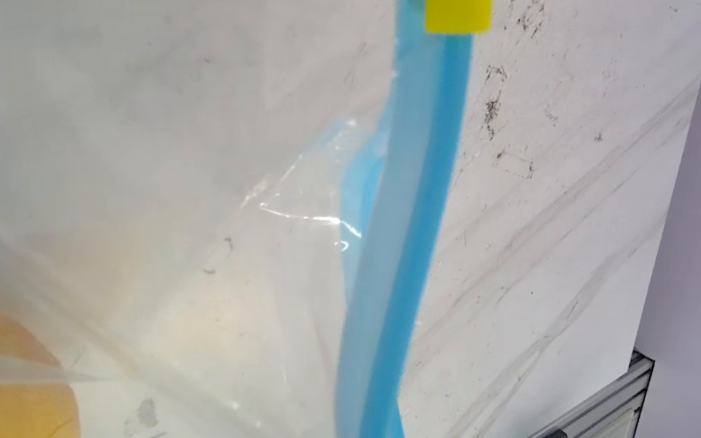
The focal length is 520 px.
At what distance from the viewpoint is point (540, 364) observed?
0.52 meters

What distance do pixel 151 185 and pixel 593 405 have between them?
0.60 m

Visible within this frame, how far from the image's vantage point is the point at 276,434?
1.096 feet

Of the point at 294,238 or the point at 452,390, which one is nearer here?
the point at 294,238

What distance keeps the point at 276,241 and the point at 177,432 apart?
111mm

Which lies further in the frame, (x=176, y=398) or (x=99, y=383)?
(x=176, y=398)

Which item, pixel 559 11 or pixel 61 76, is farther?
pixel 559 11

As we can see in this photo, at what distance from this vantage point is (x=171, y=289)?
0.26 metres

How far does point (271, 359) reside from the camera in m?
0.31

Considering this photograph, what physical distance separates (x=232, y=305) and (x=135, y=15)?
0.468ft

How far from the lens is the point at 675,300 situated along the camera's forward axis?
68.0 cm

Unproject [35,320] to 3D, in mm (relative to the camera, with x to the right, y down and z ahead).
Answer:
(-135, 41, 231)

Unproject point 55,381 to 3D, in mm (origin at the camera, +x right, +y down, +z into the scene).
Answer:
(-133, 69, 243)

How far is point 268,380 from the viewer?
316 millimetres

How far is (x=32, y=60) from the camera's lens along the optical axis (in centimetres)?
20.2

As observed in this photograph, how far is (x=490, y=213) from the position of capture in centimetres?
39.9

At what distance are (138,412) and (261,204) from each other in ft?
0.38

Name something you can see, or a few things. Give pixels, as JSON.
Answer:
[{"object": "blue zipper", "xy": [411, 200]}]
